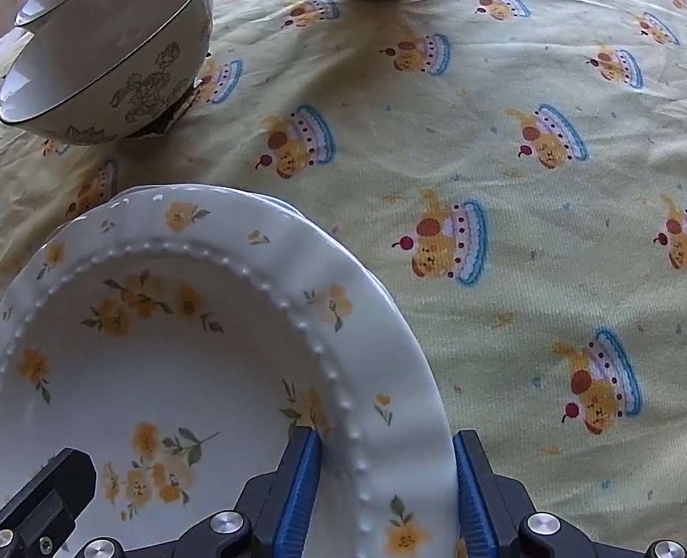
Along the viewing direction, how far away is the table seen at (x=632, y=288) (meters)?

0.148

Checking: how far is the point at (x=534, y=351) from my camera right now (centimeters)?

14.6

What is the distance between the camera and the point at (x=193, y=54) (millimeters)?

172

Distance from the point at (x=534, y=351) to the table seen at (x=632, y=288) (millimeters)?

54

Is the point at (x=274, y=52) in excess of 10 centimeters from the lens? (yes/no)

Yes.

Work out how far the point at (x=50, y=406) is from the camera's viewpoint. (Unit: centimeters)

13.7

